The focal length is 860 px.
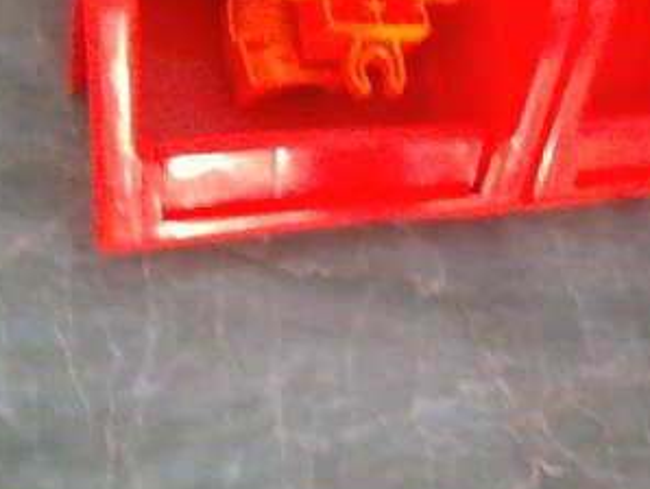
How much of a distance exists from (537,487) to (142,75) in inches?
6.85

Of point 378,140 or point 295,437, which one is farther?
point 295,437

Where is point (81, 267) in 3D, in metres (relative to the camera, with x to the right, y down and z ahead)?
(-0.065, 0.006, 0.240)

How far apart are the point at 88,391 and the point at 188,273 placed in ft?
0.135

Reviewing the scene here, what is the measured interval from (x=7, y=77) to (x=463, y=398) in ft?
0.530

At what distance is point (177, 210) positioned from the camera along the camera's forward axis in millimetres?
216

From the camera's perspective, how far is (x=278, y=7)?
251mm

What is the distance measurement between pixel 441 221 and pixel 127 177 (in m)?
0.112

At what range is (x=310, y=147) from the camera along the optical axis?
0.220m

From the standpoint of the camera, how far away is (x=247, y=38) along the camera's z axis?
24.8 cm

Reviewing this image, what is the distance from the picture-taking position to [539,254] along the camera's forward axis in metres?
0.287

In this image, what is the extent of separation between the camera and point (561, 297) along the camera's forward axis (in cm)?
28.6

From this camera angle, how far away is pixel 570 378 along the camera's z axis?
11.00 inches

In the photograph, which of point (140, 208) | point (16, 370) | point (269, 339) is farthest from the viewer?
point (269, 339)

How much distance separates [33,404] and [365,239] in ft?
0.342

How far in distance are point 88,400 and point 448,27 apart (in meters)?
0.148

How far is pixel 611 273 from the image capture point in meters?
0.294

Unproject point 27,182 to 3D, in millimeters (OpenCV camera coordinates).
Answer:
(-79, -17, 241)

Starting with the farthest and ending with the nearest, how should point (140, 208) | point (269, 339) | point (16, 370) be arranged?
point (269, 339) → point (16, 370) → point (140, 208)

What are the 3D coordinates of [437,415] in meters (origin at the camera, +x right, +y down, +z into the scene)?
(0.035, 0.053, 0.262)

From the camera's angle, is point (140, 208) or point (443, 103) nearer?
point (140, 208)

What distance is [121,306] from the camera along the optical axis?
0.241 meters

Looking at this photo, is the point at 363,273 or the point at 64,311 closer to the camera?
the point at 64,311
